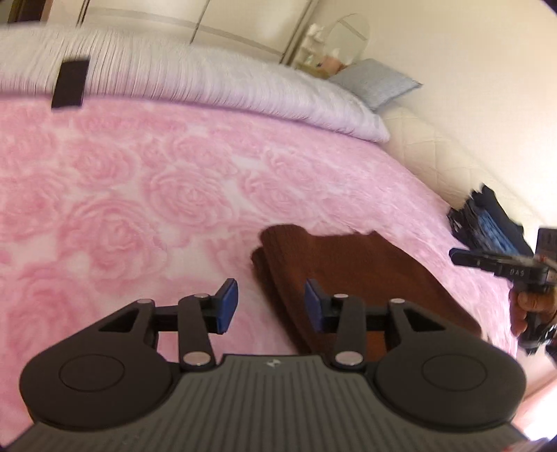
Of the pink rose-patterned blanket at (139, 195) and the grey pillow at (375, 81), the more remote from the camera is the grey pillow.
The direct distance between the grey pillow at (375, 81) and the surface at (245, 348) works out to 1.441 m.
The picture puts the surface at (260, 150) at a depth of 0.552 m.
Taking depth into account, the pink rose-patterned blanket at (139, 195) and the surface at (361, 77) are 1.387 m apart.
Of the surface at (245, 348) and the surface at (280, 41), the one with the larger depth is the surface at (280, 41).
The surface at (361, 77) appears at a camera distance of 1.224 m.
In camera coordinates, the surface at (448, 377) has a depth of 0.043 m.
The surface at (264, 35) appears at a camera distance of 1.906 m.
